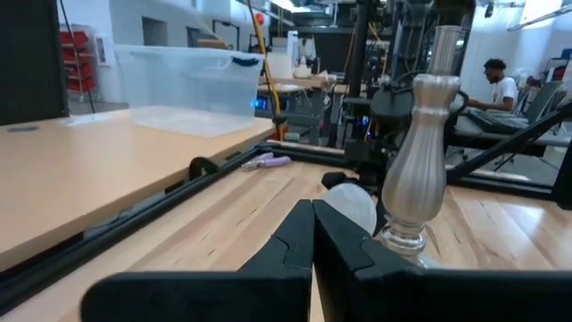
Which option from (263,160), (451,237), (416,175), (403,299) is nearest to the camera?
(403,299)

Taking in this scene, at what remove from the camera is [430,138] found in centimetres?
24.6

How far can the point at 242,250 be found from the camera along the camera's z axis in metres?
0.389

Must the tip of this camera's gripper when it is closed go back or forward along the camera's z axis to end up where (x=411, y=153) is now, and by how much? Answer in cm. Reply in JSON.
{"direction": "forward", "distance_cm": 14.3}

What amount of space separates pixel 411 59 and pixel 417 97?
34.4 cm

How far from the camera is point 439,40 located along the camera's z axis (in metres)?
0.234

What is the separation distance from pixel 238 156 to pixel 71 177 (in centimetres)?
31.9

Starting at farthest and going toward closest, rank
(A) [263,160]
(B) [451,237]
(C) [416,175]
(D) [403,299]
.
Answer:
1. (A) [263,160]
2. (B) [451,237]
3. (C) [416,175]
4. (D) [403,299]

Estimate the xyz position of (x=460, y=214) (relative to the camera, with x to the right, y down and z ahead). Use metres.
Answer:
(0.306, 0.089, 0.511)

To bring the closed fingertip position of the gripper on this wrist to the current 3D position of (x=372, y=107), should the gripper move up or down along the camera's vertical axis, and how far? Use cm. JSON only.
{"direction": "up", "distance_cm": 10.8}

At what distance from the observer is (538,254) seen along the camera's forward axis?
0.407 metres

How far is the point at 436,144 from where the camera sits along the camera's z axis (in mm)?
247

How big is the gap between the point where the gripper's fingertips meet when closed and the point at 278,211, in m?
0.385

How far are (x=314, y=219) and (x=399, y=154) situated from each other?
200mm

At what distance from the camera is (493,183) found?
0.594 meters

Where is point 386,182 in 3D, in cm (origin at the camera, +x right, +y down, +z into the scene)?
(9.2, 1.8, 27.2)

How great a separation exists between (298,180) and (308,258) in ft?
1.803

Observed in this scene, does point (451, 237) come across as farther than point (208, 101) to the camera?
No

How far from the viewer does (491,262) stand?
1.279 feet

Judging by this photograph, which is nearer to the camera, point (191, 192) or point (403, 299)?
point (403, 299)

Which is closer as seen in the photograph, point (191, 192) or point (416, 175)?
point (416, 175)

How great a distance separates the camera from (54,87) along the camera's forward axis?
1015 millimetres

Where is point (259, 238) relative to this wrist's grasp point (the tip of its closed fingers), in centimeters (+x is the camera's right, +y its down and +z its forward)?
(-5.2, 8.8, 30.7)

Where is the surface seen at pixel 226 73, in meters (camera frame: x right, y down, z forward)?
(-0.167, -0.244, 0.782)

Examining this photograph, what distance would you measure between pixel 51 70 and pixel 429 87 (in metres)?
1.238

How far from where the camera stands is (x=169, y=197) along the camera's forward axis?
48.2 cm

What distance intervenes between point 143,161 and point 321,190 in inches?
14.81
